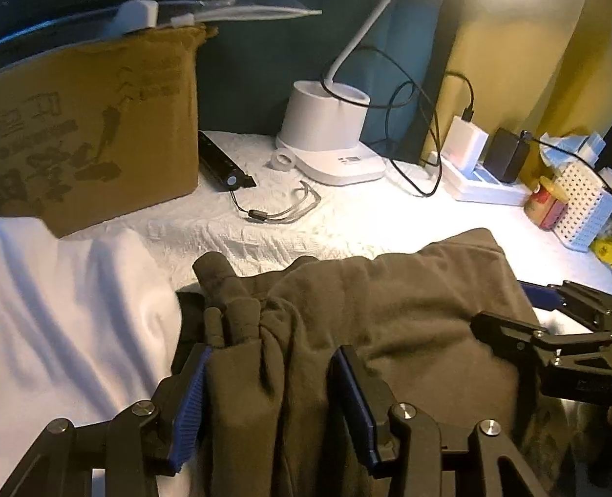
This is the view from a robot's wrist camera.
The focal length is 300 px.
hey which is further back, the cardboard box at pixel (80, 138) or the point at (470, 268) the point at (470, 268)
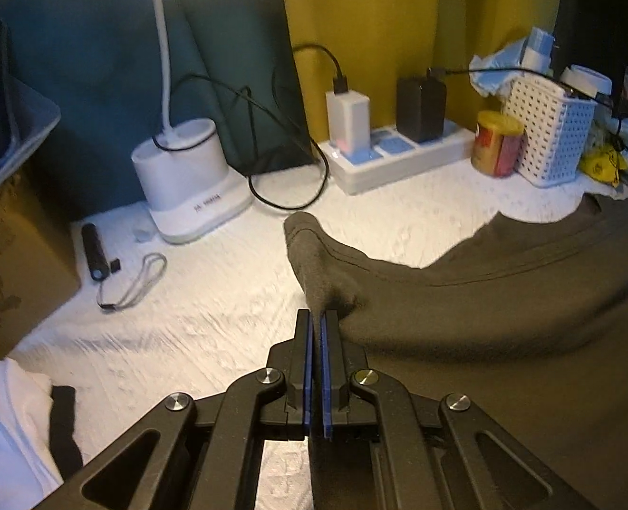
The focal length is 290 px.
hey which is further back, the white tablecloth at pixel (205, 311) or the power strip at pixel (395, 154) the power strip
